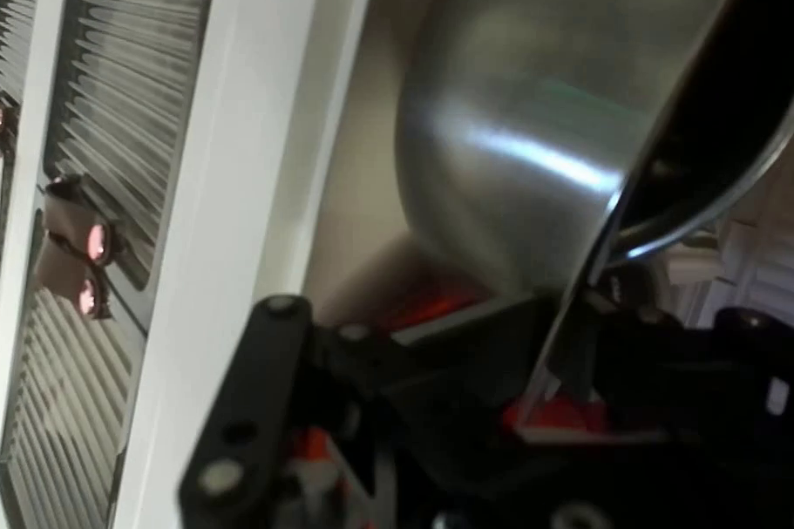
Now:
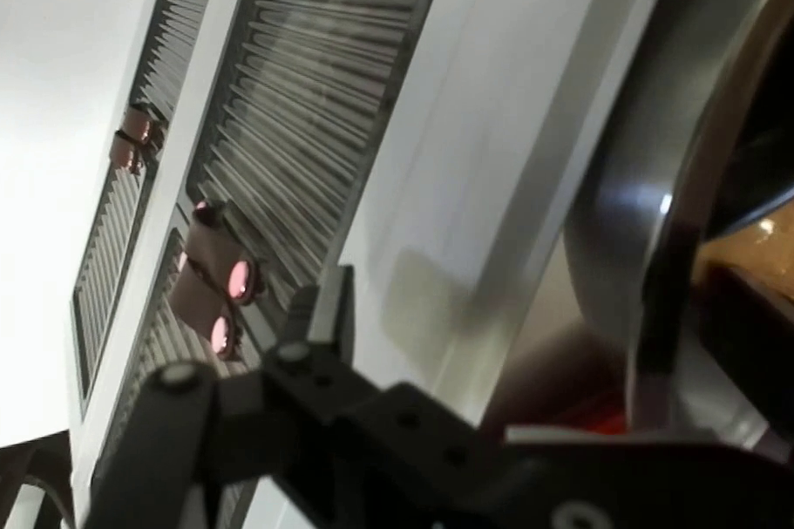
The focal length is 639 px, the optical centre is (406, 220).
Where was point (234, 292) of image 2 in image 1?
[94, 254]
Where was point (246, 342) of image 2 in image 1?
[112, 299]
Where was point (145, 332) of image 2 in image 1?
[27, 315]
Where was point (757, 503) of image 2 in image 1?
on the gripper
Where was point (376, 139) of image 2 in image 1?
[190, 90]
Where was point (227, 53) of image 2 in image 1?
[65, 29]
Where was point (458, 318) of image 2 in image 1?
[263, 232]
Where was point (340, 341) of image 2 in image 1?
on the gripper
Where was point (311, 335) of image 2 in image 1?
on the gripper
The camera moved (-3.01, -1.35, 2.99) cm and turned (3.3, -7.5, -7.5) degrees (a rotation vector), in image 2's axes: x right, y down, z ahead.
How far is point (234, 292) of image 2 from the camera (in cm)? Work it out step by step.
Match in image 1: (94, 254)
Lens distortion: small
Corrected for the turn = (94, 254) rotated by (-3.3, 7.5, 7.5) degrees = (187, 254)
Disparity in x = 187 − 234 = -47 px
Pixels from centre = 187 − 406 = -219 px
Depth = (focal length × move right − pixels from centre × move ahead) / disparity = (639 × (-3.01) − (-219) × 2.99) / (-47) = (-1923.39 − (-654.81)) / (-47) = -1268.58 / (-47) = 27.0 cm
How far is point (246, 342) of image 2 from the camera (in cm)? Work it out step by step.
Match in image 1: (112, 299)
Lens distortion: small
Corrected for the turn = (112, 299) rotated by (-3.3, 7.5, 7.5) degrees = (197, 299)
Disparity in x = 197 − 246 = -49 px
Pixels from centre = 197 − 406 = -209 px
Depth = (focal length × move right − pixels from centre × move ahead) / disparity = (639 × (-3.01) − (-209) × 2.99) / (-49) = (-1923.39 − (-624.91)) / (-49) = -1298.48 / (-49) = 26.5 cm
